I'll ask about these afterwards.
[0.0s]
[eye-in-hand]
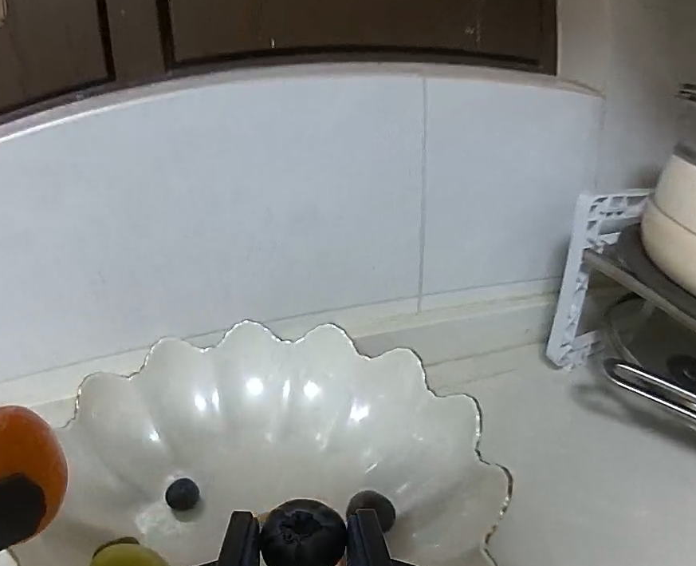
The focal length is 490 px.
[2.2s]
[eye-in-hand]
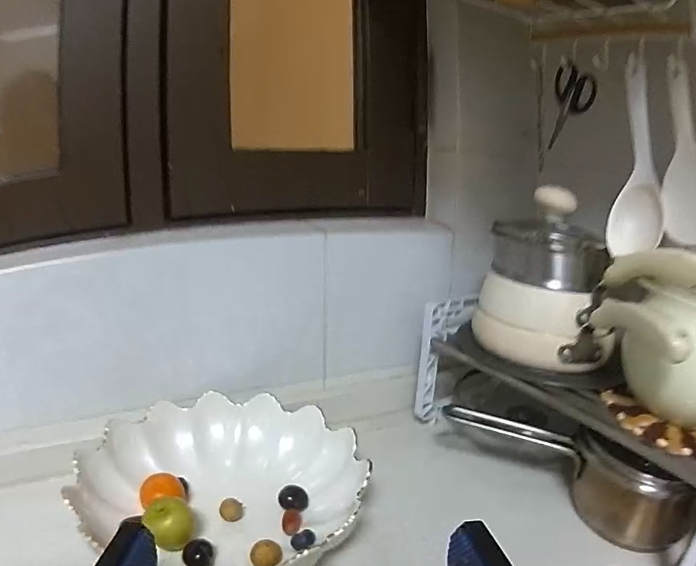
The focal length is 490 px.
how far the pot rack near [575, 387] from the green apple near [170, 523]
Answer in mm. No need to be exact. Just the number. 405
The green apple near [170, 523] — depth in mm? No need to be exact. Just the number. 357
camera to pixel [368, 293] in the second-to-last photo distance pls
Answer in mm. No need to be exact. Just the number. 403
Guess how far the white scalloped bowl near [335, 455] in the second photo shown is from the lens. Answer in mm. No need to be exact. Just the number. 465
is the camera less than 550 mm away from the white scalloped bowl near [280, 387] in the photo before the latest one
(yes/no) Yes
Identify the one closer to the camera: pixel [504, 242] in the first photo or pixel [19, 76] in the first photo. pixel [19, 76] in the first photo
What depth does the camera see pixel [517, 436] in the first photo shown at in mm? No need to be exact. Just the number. 353
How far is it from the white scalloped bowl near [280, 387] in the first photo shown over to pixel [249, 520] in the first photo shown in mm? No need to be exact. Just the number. 246
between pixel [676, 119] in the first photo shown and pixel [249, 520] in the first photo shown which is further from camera pixel [676, 119] in the first photo shown
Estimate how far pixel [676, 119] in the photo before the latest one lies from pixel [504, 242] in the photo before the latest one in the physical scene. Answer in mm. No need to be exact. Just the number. 262
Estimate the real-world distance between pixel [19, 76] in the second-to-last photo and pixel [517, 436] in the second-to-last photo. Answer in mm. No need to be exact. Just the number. 479
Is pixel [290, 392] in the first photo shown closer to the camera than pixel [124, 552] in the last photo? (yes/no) No
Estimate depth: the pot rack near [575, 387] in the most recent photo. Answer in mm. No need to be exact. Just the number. 452
